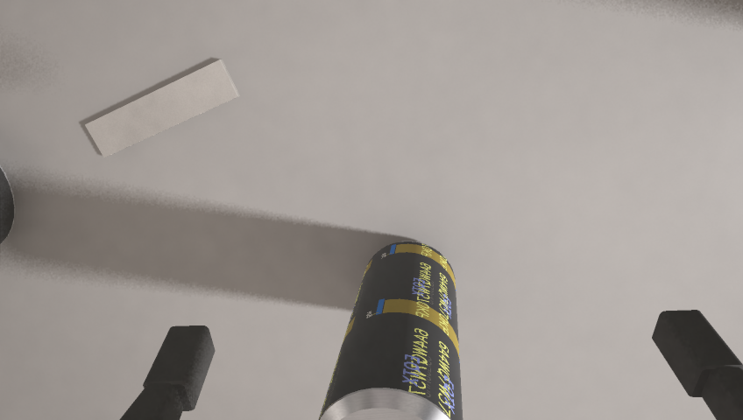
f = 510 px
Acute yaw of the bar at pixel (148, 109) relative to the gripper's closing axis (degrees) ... 21 degrees
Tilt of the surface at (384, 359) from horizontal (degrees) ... 90 degrees
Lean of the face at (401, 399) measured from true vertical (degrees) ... 45 degrees
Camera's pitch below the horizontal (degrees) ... 69 degrees
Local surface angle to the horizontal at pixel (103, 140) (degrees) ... 0 degrees
